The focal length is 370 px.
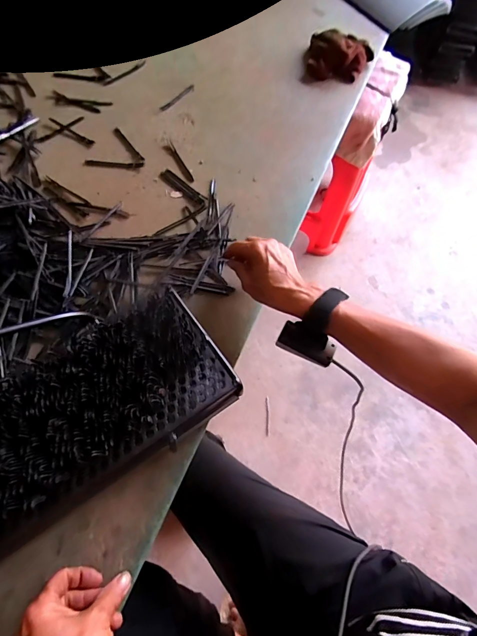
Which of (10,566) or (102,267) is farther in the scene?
(102,267)

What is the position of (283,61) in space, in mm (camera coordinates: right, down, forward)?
(90, -510, 733)

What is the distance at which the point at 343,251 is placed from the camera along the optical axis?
1286mm

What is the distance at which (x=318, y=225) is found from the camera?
1155mm

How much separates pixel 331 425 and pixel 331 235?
59.1 centimetres

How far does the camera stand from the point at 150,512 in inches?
15.69

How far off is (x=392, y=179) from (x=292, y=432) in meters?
1.032

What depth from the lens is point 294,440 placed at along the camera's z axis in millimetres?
995

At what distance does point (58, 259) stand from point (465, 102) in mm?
1735

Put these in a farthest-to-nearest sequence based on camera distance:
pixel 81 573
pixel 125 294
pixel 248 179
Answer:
pixel 248 179 > pixel 125 294 > pixel 81 573

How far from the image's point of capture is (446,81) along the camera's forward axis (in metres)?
1.498

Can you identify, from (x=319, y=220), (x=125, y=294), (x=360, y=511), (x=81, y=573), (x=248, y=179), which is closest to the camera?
(x=81, y=573)

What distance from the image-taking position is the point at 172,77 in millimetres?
692

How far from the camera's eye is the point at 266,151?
2.108 feet

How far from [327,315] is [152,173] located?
0.378 meters

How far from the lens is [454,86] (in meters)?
1.516

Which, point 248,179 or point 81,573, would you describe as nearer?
point 81,573

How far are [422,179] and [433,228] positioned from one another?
0.819ft

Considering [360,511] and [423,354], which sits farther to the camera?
[360,511]

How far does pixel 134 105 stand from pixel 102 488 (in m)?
0.622

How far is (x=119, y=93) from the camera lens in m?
0.670

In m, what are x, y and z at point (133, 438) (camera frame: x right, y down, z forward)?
(-0.099, 0.113, 0.347)

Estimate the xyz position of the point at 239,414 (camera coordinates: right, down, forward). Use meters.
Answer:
(0.003, 0.267, 1.021)
